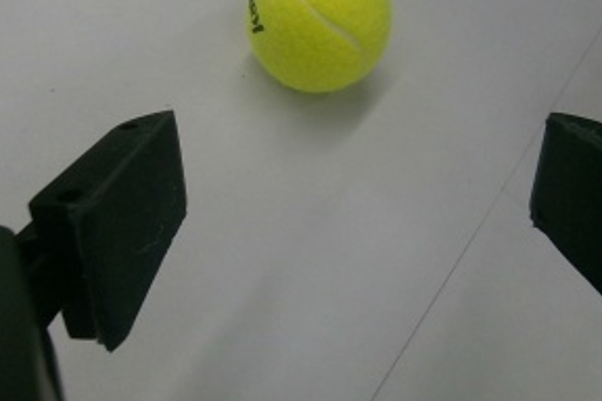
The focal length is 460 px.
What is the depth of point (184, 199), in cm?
10.2
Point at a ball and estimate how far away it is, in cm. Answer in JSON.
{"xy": [320, 15], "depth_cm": 18.1}
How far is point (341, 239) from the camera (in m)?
0.197
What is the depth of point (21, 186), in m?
0.180
